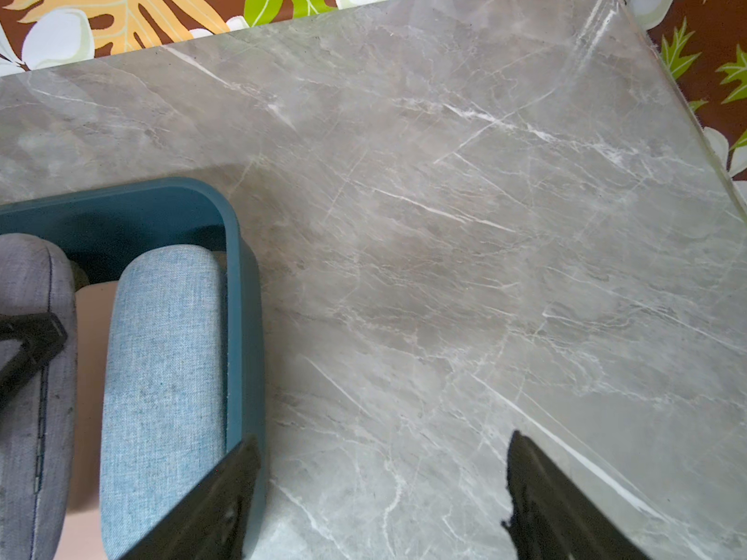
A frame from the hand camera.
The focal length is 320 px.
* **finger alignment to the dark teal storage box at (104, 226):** left by 0.200 metres, then up by 0.017 metres
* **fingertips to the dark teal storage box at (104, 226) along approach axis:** 0.158 metres
